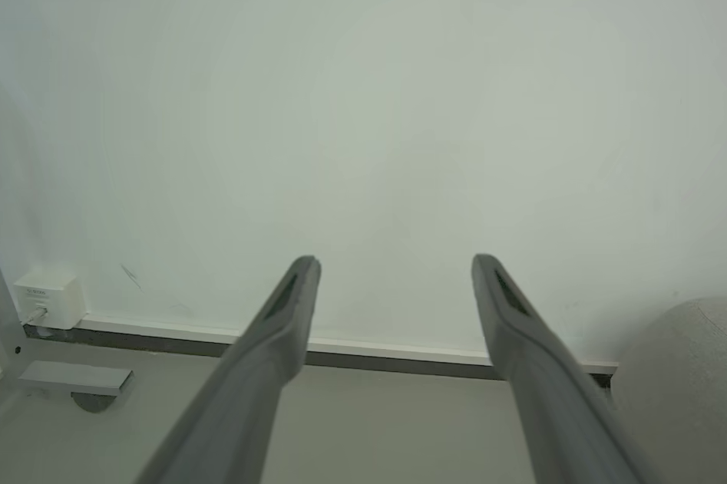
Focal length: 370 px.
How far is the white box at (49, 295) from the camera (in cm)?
67.6
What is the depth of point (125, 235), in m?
0.635
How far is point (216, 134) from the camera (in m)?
0.565
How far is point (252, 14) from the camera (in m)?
0.497
